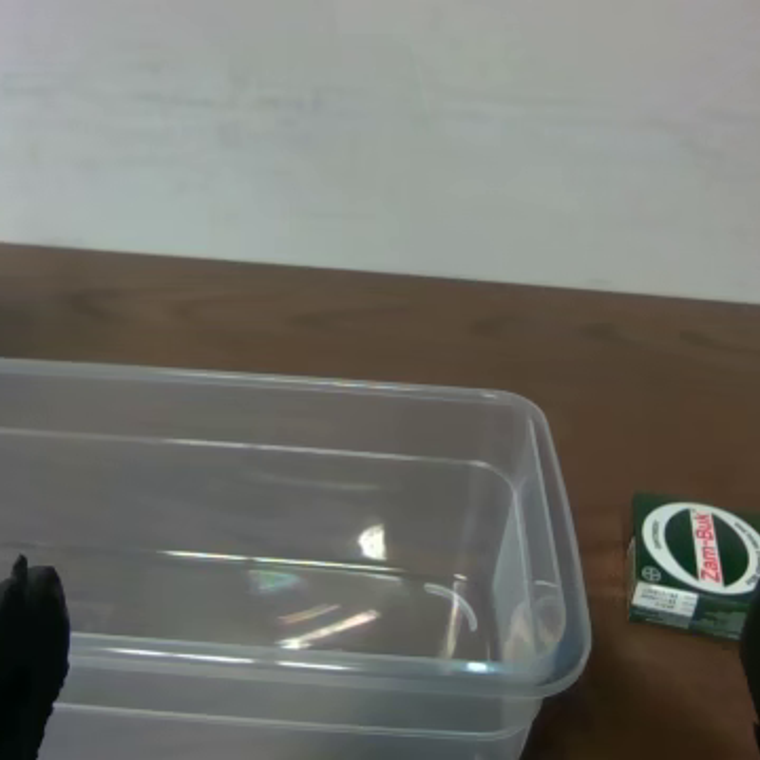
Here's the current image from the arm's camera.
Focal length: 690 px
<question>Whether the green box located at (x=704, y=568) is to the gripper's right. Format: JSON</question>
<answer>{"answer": true}</answer>
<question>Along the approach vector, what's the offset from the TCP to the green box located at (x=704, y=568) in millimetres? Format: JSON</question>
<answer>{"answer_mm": 162}</answer>
